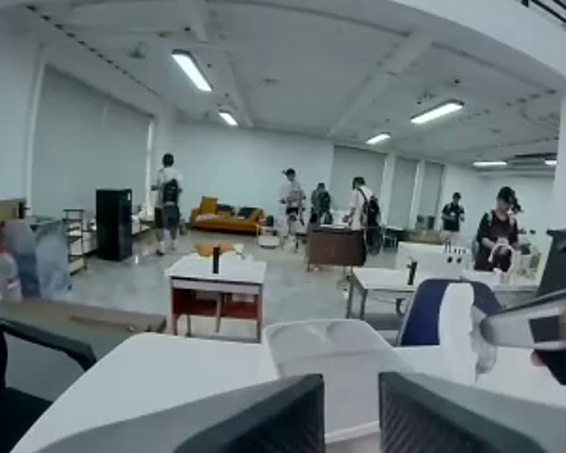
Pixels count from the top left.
- the box at <338, 355> z distance from camera: 0.40 metres
- line length the surface at <366, 327> to the box at <338, 355>: 0.11 metres
- the surface at <434, 144> z distance from camera: 4.40 metres
- nearest pick (the surface at <361, 429>, the surface at <393, 89>): the surface at <361, 429>
- the surface at <366, 327> observed depth: 0.49 metres
